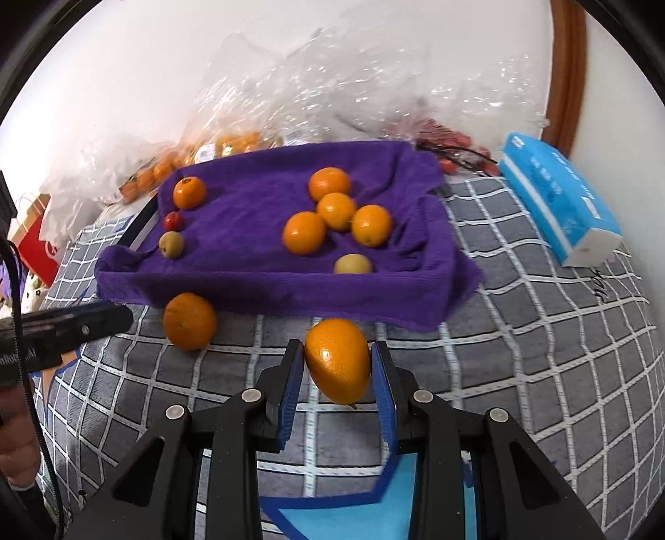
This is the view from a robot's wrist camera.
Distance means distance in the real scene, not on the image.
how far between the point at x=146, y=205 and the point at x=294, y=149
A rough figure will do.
about 8 inches

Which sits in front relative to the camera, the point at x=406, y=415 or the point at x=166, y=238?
the point at x=406, y=415

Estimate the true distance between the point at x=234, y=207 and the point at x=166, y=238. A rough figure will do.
about 3 inches

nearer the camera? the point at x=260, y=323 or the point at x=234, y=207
the point at x=260, y=323

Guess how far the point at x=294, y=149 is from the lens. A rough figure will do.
about 11 inches

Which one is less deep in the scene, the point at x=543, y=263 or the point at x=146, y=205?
the point at x=543, y=263

